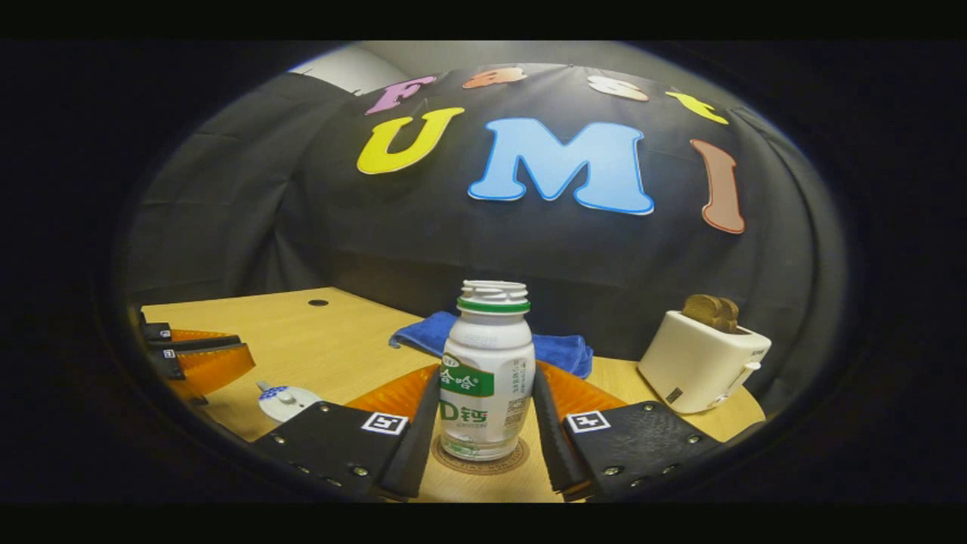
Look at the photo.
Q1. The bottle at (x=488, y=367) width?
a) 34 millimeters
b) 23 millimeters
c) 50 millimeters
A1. c

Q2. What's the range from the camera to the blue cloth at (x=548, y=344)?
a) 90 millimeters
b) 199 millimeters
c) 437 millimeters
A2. c

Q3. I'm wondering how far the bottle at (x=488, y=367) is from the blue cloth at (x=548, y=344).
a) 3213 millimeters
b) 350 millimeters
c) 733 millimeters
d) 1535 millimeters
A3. b

